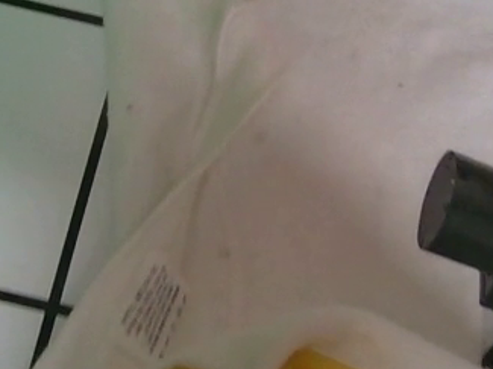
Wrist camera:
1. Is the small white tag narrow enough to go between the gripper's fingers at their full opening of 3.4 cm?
Yep.
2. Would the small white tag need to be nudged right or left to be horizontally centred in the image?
Right.
